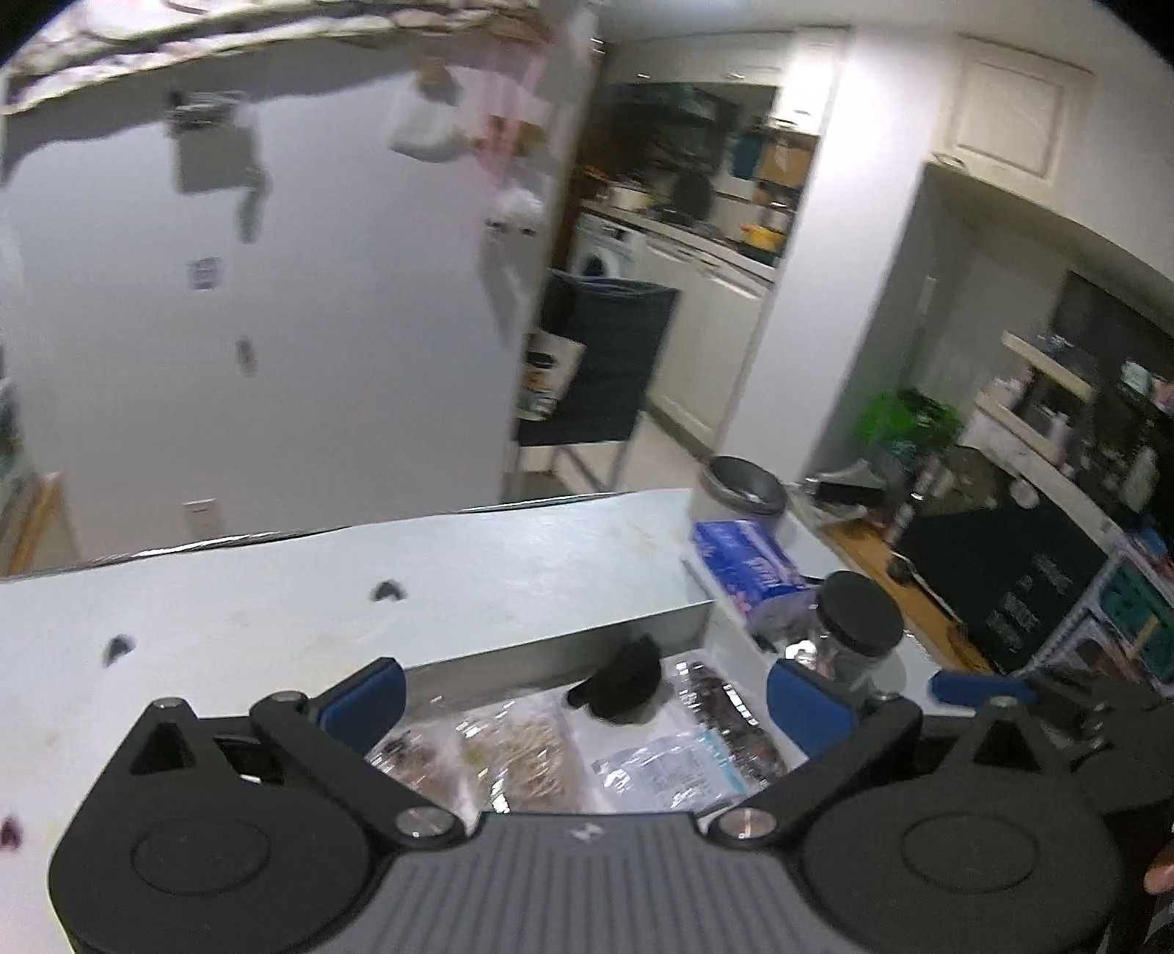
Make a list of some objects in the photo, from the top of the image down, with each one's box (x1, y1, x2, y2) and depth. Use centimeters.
1. white washing machine: [569, 214, 644, 278]; 263.1 cm
2. white kitchen cabinet: [632, 238, 770, 448]; 210.7 cm
3. dark fabric chair: [514, 271, 679, 490]; 126.1 cm
4. blue tissue pack: [692, 520, 815, 635]; 48.4 cm
5. clear jar with black lid: [785, 571, 904, 689]; 43.7 cm
6. white open box: [393, 602, 806, 813]; 36.7 cm
7. black plush object: [566, 635, 662, 720]; 39.4 cm
8. clear plastic bag: [670, 660, 787, 790]; 41.1 cm
9. clear plastic bag: [457, 697, 580, 813]; 34.1 cm
10. clear plastic bag: [367, 725, 459, 811]; 32.5 cm
11. clear plastic bag: [594, 729, 748, 816]; 37.5 cm

